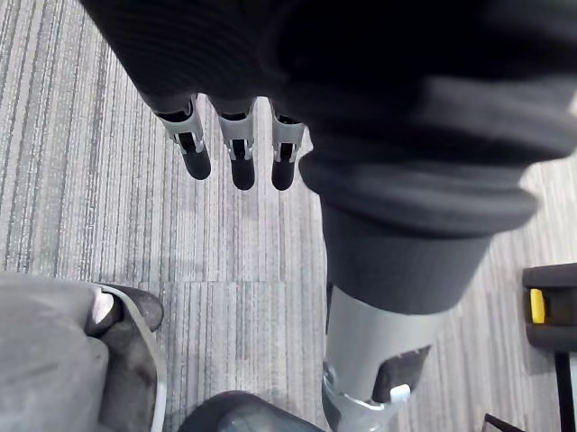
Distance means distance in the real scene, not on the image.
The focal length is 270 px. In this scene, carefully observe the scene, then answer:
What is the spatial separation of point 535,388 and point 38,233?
1591mm

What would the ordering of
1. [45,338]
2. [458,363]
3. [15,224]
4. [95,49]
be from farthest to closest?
[458,363]
[95,49]
[15,224]
[45,338]

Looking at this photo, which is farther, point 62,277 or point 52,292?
point 62,277

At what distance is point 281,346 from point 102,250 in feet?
1.06

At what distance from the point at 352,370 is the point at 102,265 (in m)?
0.41

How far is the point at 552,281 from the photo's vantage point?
1.03 m

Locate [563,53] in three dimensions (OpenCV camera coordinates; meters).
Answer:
(0.040, -0.026, 0.040)

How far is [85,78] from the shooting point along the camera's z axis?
39.9cm

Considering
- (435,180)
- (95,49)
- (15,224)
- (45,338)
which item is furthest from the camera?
(95,49)

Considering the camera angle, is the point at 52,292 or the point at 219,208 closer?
the point at 52,292

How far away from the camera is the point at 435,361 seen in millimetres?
735

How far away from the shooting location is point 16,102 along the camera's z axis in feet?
1.16

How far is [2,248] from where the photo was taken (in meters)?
0.32

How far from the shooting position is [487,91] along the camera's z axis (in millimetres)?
46

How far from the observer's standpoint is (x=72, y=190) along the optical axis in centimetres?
36.9

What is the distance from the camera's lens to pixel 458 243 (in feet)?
0.20

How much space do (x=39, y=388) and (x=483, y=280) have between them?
1.15 metres

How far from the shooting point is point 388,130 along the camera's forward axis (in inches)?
2.05

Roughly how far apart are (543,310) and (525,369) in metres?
0.23

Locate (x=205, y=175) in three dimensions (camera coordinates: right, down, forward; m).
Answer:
(-0.061, -0.033, 0.180)

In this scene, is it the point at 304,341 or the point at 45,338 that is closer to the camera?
the point at 45,338

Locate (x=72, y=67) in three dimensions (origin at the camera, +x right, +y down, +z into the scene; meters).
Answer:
(-0.325, -0.228, 0.393)

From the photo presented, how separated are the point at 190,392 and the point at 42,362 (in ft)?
1.10
